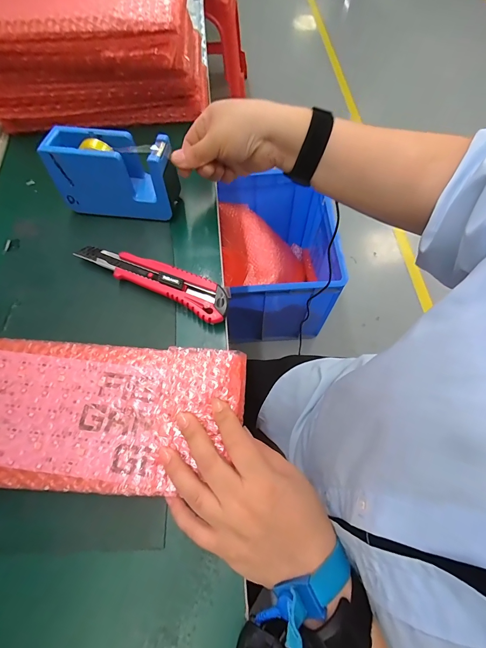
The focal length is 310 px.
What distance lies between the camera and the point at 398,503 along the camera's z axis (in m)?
0.17

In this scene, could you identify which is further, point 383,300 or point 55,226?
point 383,300

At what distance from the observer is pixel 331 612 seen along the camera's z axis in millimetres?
208

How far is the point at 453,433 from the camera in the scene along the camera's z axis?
16.1 centimetres

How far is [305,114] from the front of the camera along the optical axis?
29.6 centimetres

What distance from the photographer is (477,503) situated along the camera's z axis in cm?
14.9

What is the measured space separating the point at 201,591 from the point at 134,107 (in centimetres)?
54.3

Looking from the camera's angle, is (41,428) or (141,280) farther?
(141,280)

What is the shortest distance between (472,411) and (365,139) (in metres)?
0.26

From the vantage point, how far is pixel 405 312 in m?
1.13

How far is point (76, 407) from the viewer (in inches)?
10.53

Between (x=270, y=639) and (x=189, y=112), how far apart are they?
1.844 ft

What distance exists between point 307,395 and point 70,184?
0.42 metres

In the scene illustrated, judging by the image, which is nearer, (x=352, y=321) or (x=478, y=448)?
(x=478, y=448)

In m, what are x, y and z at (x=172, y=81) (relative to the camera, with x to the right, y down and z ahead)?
(-0.089, -0.305, 0.391)

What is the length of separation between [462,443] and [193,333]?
0.779ft

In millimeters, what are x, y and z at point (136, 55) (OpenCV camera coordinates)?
(-122, -308, 355)

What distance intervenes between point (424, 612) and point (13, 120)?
0.63 meters

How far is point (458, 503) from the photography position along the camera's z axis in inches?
6.07

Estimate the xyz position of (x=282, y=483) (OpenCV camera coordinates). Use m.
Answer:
(0.029, 0.118, 0.229)

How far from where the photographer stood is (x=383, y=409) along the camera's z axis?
0.21 m

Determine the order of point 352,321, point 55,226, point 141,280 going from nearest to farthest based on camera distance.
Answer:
point 141,280, point 55,226, point 352,321

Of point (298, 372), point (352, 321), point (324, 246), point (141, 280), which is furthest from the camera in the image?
point (352, 321)
